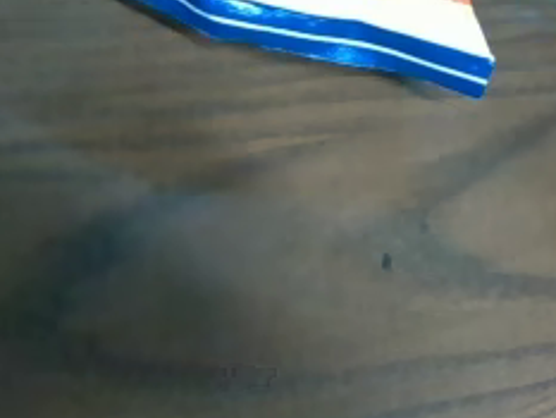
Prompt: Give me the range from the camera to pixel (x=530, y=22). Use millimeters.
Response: 280 mm

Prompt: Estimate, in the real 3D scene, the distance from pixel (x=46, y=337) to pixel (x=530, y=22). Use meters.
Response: 0.198 m

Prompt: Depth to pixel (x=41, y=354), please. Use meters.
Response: 0.211 m

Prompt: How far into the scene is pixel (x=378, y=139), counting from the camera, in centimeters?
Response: 25.0 cm

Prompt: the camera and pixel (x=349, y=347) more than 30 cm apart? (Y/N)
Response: N

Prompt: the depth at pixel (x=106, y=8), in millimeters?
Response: 247 mm

